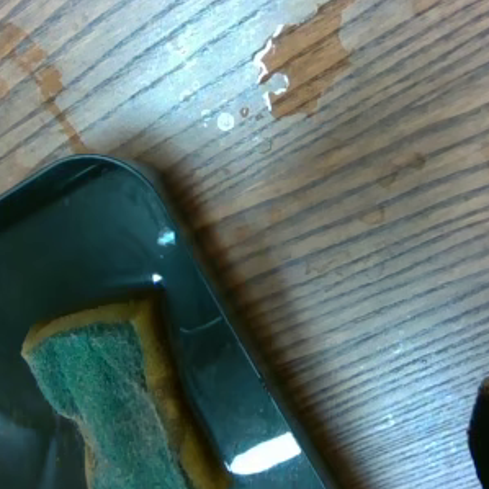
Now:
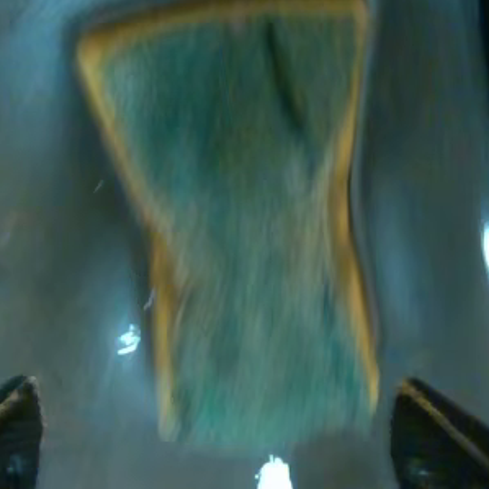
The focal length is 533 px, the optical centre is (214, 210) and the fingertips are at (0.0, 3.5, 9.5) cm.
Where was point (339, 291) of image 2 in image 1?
[172, 445]
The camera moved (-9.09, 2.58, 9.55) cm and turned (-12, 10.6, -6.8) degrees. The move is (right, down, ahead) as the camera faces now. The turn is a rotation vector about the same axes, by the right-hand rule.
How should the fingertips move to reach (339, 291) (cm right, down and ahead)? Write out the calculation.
Same point in image 1: (172, 445)
Lens distortion: small
Without the rotation = (172, 445) rotated by (12, -10.6, 6.8) degrees = (56, 315)
Shift in x = 56 - 339 = -283 px
Pixels from centre = 56 - 214 = -158 px
Depth = (focal length * move right - pixels from centre * move ahead) / shift = (533 * (-9.09) - (-158) * 9.55) / (-283) = (-4844.97 - (-1508.9)) / (-283) = -3336.07 / (-283) = 11.8 cm
Right of the camera = (x - centre x) * depth / focal length = (339 - 214) * 11.8 / 533 = 2.8 cm
Down from the camera = (y - centre y) * depth / focal length = (291 - 210) * 11.8 / 533 = 1.8 cm
From the fingertips = (right, down, depth) - fingertips = (2.8, 1.8, 11.8) - (0.0, 3.5, 9.5) = (2.8, -1.7, 2.3) cm
Would the fingertips close on that exact spot? no
